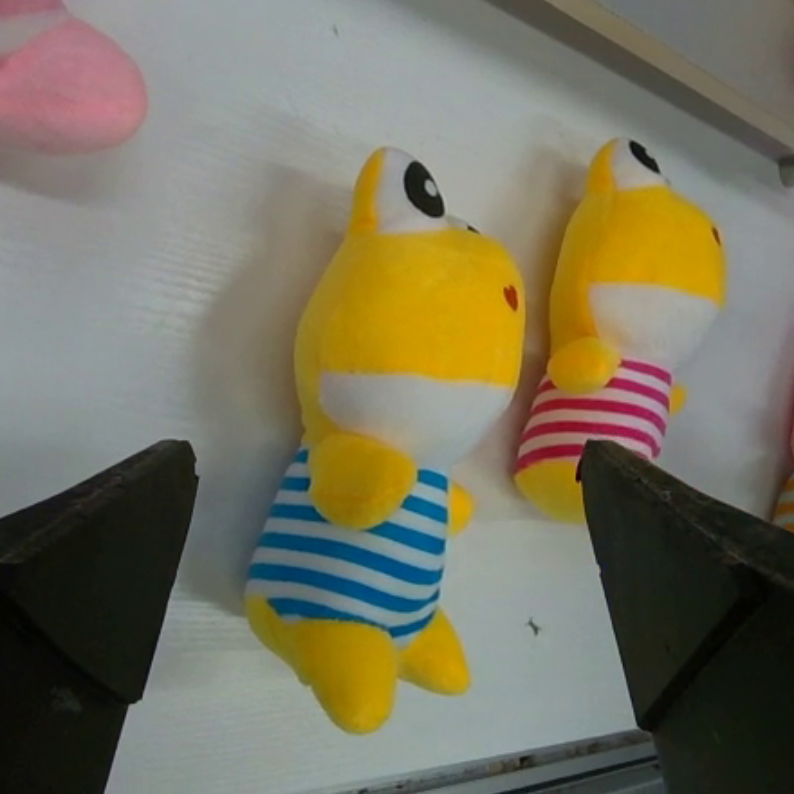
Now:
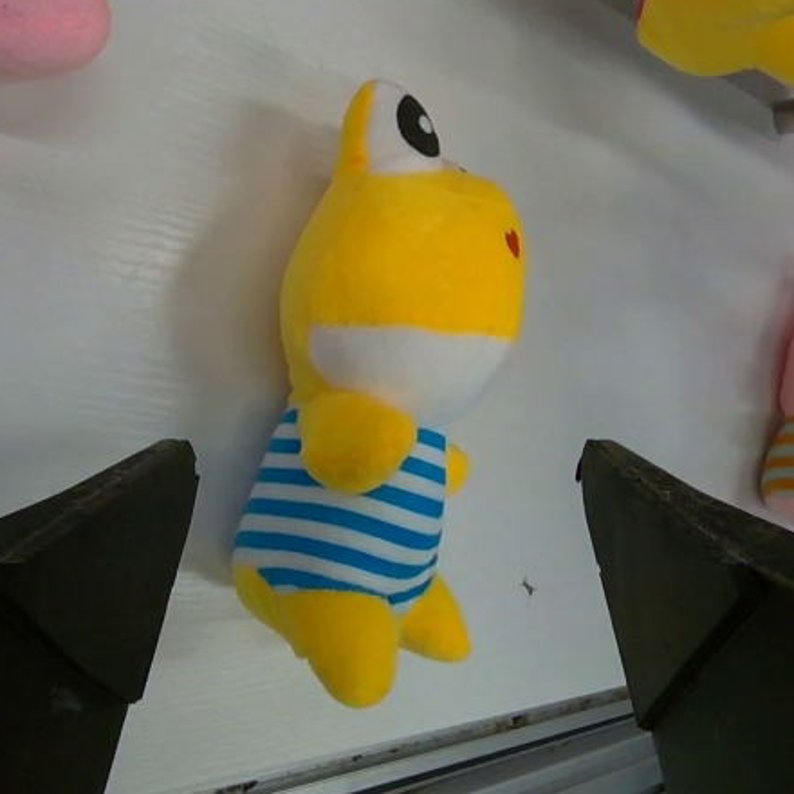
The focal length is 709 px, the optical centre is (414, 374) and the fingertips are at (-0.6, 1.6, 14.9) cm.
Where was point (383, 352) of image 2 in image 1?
[387, 398]
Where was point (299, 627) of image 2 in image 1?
[303, 655]
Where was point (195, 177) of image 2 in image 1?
[220, 234]
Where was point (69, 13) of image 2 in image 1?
[112, 99]
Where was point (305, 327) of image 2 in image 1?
[316, 373]
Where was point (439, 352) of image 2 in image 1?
[439, 398]
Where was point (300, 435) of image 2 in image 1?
[309, 474]
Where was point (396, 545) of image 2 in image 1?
[398, 580]
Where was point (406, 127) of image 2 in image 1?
[413, 190]
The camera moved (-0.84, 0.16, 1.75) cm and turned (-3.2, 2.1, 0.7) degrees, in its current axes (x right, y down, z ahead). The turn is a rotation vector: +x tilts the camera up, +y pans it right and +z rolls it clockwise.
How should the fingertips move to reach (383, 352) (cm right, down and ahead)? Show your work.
In image 1: (387, 398)
Lens distortion: small
With the camera's turn undone = (387, 398) rotated by (3.2, -2.1, -0.7) degrees = (361, 359)
Shift in x = 361 − 383 = -22 px
Pixels from centre = 361 − 414 = -53 px
Depth = (focal length × move right − pixels from centre × move ahead) ÷ shift = (709 × (-0.84) − (-53) × 1.75) ÷ (-22) = (-595.56 − (-92.75)) ÷ (-22) = -502.81 ÷ (-22) = 22.9 cm
Right of the camera = (x − centre x) × depth ÷ focal length = (383 − 414) × 22.9 ÷ 709 = -1.0 cm
Down from the camera = (y − centre y) × depth ÷ focal length = (352 − 374) × 22.9 ÷ 709 = -0.7 cm
From the fingertips = (right, down, depth) − fingertips = (-1.0, -0.7, 22.9) − (-0.6, 1.6, 14.9) = (-0.4, -2.3, 8.0) cm
Between the fingers? no
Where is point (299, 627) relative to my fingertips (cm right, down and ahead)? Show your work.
In image 1: (303, 655)
Lens distortion: small
With the camera's turn undone = (303, 655) rotated by (3.2, -2.1, -0.7) degrees = (282, 613)
Shift in x = 282 − 299 = -17 px
Pixels from centre = 282 − 414 = -132 px
Depth = (focal length × move right − pixels from centre × move ahead) ÷ shift = (709 × (-0.84) − (-132) × 1.75) ÷ (-17) = (-595.56 − (-231)) ÷ (-17) = -364.56 ÷ (-17) = 21.4 cm
Right of the camera = (x − centre x) × depth ÷ focal length = (299 − 414) × 21.4 ÷ 709 = -3.5 cm
Down from the camera = (y − centre y) × depth ÷ focal length = (627 − 374) × 21.4 ÷ 709 = 7.6 cm
From the fingertips = (right, down, depth) − fingertips = (-3.5, 7.6, 21.4) − (-0.6, 1.6, 14.9) = (-2.9, 6.0, 6.5) cm
Between the fingers? no
